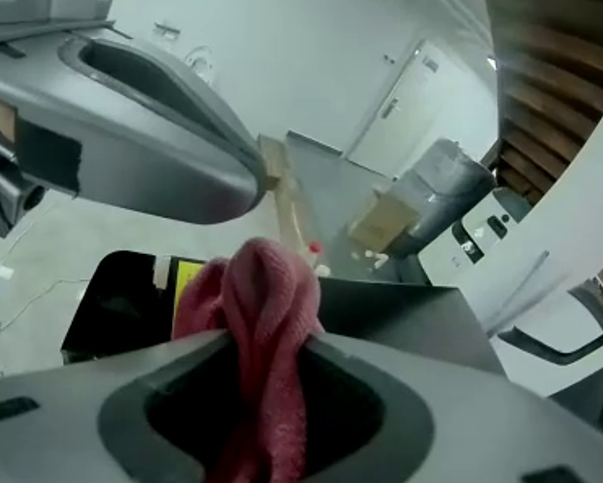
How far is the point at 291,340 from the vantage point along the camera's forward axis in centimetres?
9.4

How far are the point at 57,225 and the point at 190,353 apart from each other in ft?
6.245

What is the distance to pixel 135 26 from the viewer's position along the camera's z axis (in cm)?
171.6

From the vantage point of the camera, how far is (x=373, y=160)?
3.680 m

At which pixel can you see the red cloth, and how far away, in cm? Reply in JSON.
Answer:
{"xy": [260, 287], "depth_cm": 10.2}

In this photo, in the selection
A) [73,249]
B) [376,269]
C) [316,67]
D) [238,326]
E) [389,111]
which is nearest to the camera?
[238,326]

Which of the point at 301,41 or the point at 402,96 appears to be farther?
the point at 402,96

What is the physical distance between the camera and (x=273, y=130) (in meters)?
3.067

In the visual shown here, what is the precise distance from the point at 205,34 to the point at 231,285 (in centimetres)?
312.4

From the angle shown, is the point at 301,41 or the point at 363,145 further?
the point at 363,145

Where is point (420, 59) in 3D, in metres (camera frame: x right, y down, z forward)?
(1.641, -2.315, 2.617)

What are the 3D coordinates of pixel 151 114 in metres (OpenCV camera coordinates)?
(-0.041, -0.035, 0.055)

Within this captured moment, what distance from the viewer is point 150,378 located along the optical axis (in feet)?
0.198

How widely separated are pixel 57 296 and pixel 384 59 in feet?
12.813

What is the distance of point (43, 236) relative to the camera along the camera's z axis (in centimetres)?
106.0

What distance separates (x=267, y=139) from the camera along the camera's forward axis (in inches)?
121.55

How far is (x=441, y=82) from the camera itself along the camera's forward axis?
2858mm

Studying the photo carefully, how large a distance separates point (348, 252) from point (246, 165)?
6.481 feet
